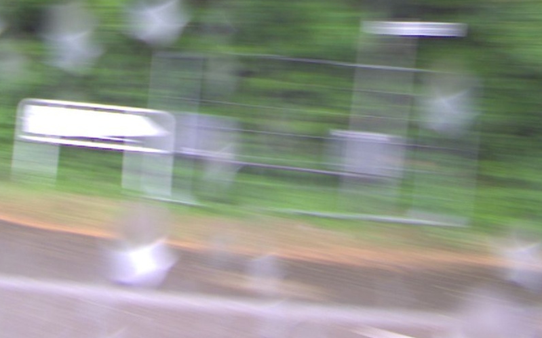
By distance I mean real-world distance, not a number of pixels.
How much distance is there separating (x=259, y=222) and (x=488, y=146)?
3603 millimetres

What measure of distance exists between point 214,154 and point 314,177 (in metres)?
1.35

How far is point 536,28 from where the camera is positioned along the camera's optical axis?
7.75 meters

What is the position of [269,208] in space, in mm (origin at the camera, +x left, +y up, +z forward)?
(26, -463, 8114)

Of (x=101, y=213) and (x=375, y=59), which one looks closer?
(x=101, y=213)

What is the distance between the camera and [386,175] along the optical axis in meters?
8.82

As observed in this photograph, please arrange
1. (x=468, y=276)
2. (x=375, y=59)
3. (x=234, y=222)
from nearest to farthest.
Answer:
(x=468, y=276) < (x=234, y=222) < (x=375, y=59)

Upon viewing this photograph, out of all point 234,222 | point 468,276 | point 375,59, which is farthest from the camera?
point 375,59

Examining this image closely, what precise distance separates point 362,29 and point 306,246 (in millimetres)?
2472

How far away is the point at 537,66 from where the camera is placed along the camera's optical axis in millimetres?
8394

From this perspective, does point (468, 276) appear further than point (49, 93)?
No

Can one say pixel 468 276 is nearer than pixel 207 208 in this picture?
Yes

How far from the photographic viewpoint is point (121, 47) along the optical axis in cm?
810

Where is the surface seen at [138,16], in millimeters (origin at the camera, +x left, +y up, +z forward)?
(1521, 1683, 7546)

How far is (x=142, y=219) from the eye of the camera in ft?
25.0

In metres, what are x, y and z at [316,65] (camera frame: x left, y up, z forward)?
(-0.56, 1.24, 8.28)

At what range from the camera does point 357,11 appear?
838 cm

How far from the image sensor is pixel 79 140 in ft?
26.5

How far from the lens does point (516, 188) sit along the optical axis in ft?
28.5

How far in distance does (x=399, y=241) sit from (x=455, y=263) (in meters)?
0.77

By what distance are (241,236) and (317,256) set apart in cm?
88

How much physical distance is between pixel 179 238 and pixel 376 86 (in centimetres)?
309

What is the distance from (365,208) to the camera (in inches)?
329
